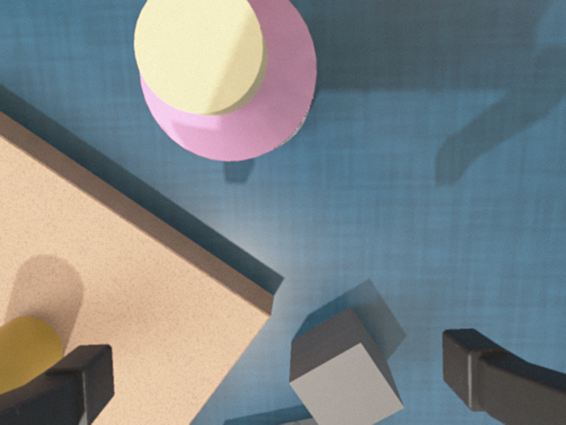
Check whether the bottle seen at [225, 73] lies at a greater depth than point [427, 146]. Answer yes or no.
no
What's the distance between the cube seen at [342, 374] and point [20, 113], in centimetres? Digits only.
21.8
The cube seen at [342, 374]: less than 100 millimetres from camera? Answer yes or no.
no
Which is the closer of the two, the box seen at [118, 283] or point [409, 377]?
box seen at [118, 283]
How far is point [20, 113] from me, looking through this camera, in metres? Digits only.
0.217
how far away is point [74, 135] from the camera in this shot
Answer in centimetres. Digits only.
21.8
